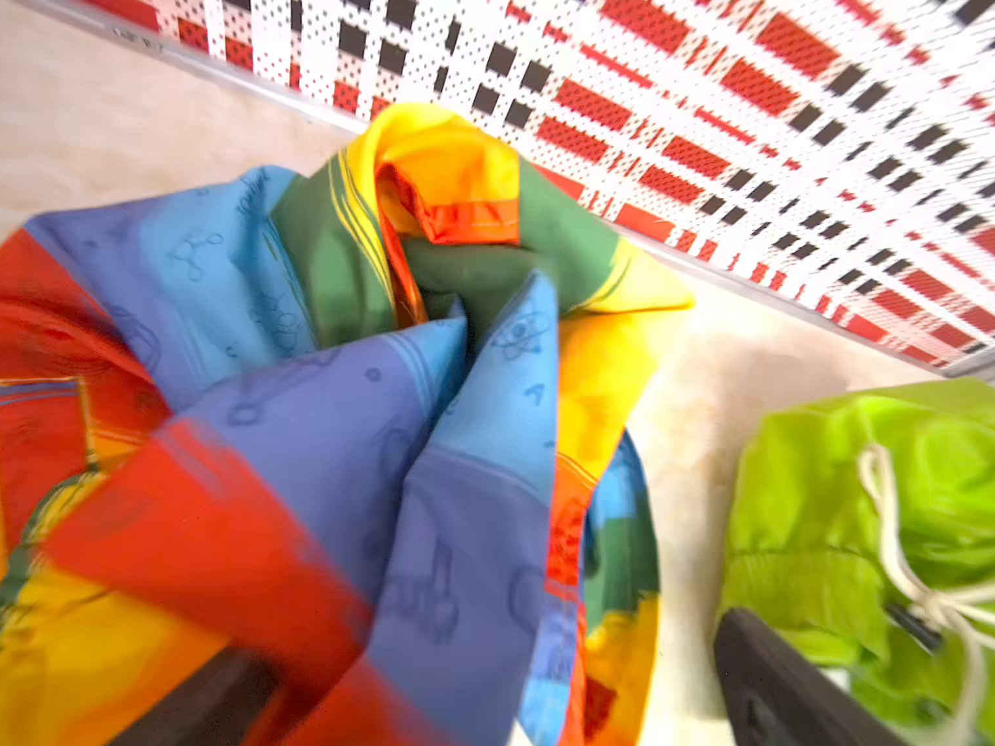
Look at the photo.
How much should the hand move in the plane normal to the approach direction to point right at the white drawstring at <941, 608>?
8.4 in right; 3.8 in down
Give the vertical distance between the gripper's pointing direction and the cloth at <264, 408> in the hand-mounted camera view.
1.2 in up
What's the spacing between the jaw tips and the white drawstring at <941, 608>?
9.8 in
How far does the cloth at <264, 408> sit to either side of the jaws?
2.5 in left
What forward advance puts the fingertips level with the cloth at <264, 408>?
1.6 in
